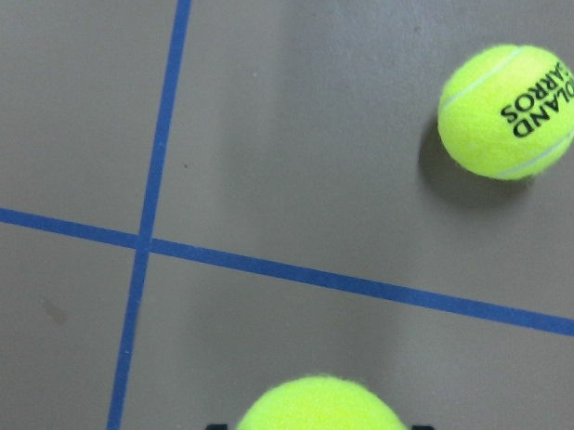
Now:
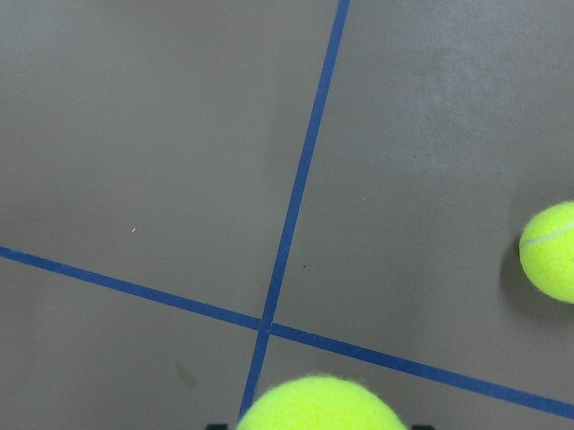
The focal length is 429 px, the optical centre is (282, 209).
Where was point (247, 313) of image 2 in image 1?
[121, 229]
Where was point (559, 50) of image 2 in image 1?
out of view
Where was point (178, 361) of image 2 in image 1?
[44, 294]
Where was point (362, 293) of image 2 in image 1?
[257, 193]
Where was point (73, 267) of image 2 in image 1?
out of view
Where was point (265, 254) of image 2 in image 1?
[136, 154]
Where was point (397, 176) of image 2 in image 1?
[294, 43]
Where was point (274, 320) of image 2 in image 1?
[153, 235]
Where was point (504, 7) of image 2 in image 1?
out of view
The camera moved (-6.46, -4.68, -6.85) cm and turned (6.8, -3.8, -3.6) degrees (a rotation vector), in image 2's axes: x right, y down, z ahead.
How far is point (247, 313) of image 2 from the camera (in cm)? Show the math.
Same point in image 1: (121, 229)
Lens distortion: small
Corrected for the turn = (121, 229) rotated by (-6.8, 3.8, 3.6) degrees = (149, 270)
Disparity in x = 149 − 247 = -98 px
Pixels from centre = 149 − 282 = -133 px
Depth = (focal length × move right − pixels from centre × move ahead) ÷ disparity = (429 × (-6.46) − (-133) × (-6.85)) ÷ (-98) = (-2771.34 − 911.05) ÷ (-98) = -3682.39 ÷ (-98) = 37.6 cm
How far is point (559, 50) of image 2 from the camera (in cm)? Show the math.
Same point in image 1: out of view, so can't triangulate
Depth by eye ≈ 34.7 cm
